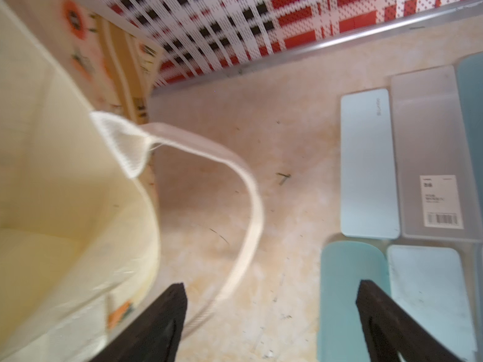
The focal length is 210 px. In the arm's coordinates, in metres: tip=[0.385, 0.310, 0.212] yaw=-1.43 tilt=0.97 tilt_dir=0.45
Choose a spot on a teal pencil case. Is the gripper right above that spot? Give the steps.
Teal pencil case: at (348, 304)
Where the gripper would land: (333, 294)
Gap right in the picture ≈ 0.017 m
Gap up in the picture ≈ -0.010 m
Picture right, in the arm's axes = (cos(yaw), sin(yaw)) = (cos(-1.43), sin(-1.43)) = (0.140, -0.990)
Picture up, in the arm's axes = (-sin(yaw), cos(yaw)) = (0.990, 0.140)
Move = gap right × picture right + gap up × picture up = 0.017 × (0.140, -0.990) + (-0.010) × (0.990, 0.140) = (-0.008, -0.018) m
Target = tip + move = (0.385, 0.310) + (-0.008, -0.018) = (0.377, 0.292) m
Length of the move = √((-0.008)² + (-0.018)²) = 0.01970 m
Lined up (within 0.02 m)? 0.01970 < 0.02, so yes
